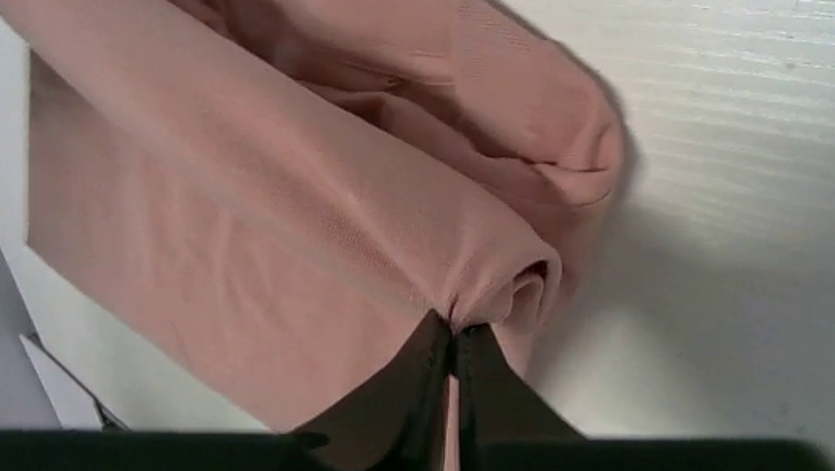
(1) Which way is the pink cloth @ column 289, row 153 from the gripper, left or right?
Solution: Left for the pink cloth.
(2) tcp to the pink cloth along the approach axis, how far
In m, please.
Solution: Something like 0.040 meters.
